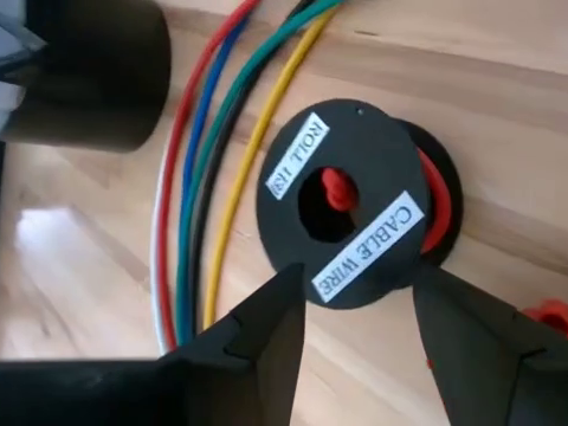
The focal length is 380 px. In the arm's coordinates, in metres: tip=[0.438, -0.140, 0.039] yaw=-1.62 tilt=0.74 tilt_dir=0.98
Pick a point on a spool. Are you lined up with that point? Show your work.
Spool: at (360, 187)
Where the gripper would land if it went straight down: (373, 272)
Offset right in the picture ≈ -0.003 m
Offset up in the picture ≈ 0.026 m
Picture right, in the arm's axes = (cos(yaw), sin(yaw)) = (cos(-1.62), sin(-1.62)) = (-0.049, -0.999)
Picture up, in the arm's axes = (-sin(yaw), cos(yaw)) = (0.999, -0.049)
Move = offset right * picture right + offset up * picture up = -0.003 * (-0.049, -0.999) + 0.026 * (0.999, -0.049) = (0.026, 0.002) m
Goal = tip + move = (0.438, -0.140) + (0.026, 0.002) = (0.464, -0.138) m
Length of the move = sqrt(0.026^2 + 0.002^2) = 0.026 m
Lined up (within 0.02 m)? 0.026 >= 0.02, so no
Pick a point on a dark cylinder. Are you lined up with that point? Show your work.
Dark cylinder: at (92, 89)
Where the gripper would land if it went straight down: (373, 272)
Offset right in the picture ≈ -0.154 m
Offset up in the picture ≈ 0.080 m
Picture right, in the arm's axes = (cos(yaw), sin(yaw)) = (cos(-1.62), sin(-1.62)) = (-0.049, -0.999)
Picture up, in the arm's axes = (-sin(yaw), cos(yaw)) = (0.999, -0.049)
Move = offset right * picture right + offset up * picture up = -0.154 * (-0.049, -0.999) + 0.080 * (0.999, -0.049) = (0.087, 0.150) m
Goal = tip + move = (0.438, -0.140) + (0.087, 0.150) = (0.525, 0.010) m
Length of the move = sqrt(0.087^2 + 0.150^2) = 0.173 m
Lined up (within 0.02 m)? 0.173 >= 0.02, so no
